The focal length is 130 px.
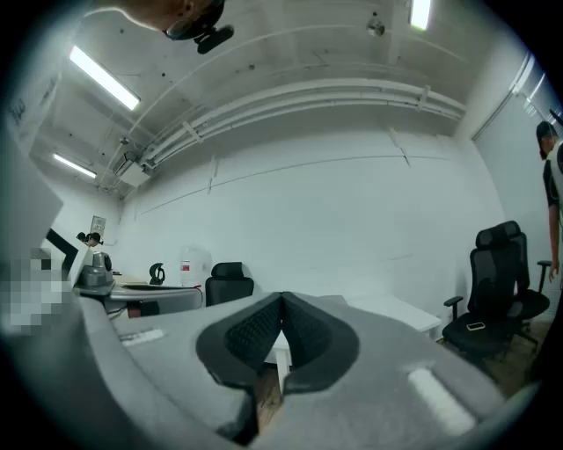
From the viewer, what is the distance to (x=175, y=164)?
213.4 cm

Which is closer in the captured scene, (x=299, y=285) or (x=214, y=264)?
(x=299, y=285)

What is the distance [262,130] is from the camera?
1725 millimetres

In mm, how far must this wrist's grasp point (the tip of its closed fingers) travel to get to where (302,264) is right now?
1113

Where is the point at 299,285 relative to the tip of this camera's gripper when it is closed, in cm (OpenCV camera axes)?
(15.4, 48.8, 101.6)

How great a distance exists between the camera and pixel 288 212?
130.7cm

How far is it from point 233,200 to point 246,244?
56.3cm

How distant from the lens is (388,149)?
120.4 cm

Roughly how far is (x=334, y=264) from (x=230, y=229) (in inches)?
44.59

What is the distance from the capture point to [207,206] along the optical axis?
159.7cm

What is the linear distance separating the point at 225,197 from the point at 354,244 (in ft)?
4.95

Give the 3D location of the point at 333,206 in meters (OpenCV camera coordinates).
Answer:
(0.485, -0.180, 1.216)

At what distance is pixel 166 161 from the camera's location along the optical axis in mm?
2325

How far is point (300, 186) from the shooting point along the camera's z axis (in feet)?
4.41

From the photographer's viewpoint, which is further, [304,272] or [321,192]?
[321,192]

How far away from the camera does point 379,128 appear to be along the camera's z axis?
4.274 feet

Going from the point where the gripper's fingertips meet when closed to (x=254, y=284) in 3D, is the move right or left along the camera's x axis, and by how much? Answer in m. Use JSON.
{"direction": "left", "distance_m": 0.270}

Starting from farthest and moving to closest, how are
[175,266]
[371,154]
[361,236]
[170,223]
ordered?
[170,223]
[175,266]
[371,154]
[361,236]

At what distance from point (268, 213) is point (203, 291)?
1.08m

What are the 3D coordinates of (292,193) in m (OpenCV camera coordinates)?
(0.097, -0.322, 1.347)

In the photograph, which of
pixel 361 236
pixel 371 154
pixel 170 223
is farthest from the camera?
pixel 170 223

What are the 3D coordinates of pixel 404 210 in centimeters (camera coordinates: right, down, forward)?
(118.5, -14.1, 103.0)

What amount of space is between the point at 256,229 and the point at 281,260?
0.40 meters

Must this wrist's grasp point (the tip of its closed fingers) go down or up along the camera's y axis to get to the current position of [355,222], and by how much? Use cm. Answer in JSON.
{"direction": "up", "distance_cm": 7.2}

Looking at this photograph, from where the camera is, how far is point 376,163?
1.21 metres

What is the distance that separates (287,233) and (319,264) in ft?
1.37
